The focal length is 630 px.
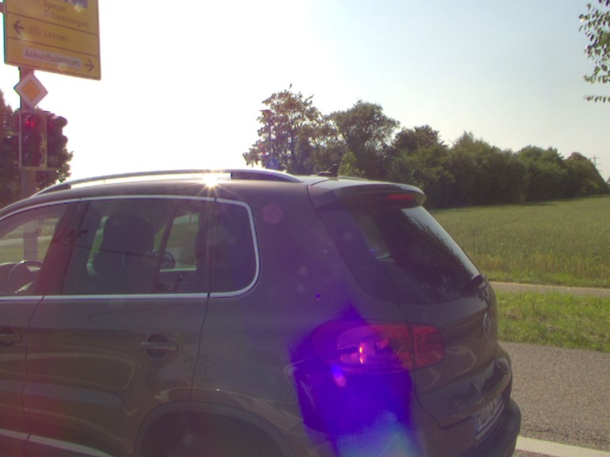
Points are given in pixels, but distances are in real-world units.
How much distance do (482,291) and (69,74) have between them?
45.2 feet

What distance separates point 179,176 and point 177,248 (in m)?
0.39

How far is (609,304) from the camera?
32.0 feet

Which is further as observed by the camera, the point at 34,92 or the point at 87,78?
the point at 87,78

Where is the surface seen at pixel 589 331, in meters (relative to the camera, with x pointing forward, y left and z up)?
(8.09, -3.55, -1.24)

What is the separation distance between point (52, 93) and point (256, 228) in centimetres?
1317

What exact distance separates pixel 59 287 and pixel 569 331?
6719mm

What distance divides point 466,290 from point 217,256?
1040 mm

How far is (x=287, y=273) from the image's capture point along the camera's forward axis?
7.72 ft

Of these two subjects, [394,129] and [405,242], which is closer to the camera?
[405,242]

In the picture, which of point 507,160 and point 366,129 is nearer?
point 366,129

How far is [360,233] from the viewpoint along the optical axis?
8.26ft

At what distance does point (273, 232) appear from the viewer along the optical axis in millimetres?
2411

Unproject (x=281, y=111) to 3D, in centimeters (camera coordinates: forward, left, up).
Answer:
(7167, 276, 1289)

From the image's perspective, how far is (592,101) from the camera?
31.1 feet

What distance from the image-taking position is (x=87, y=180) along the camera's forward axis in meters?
3.24

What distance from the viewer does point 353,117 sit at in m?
47.1

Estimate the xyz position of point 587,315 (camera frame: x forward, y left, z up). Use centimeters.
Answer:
(908, -396, -117)

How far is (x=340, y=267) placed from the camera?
2316 millimetres

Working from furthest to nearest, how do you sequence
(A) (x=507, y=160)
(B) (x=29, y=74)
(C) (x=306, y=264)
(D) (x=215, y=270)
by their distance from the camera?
(A) (x=507, y=160), (B) (x=29, y=74), (D) (x=215, y=270), (C) (x=306, y=264)

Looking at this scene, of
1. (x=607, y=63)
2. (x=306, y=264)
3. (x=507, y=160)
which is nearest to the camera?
(x=306, y=264)

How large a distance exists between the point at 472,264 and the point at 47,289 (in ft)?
6.53

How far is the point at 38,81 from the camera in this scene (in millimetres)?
13807
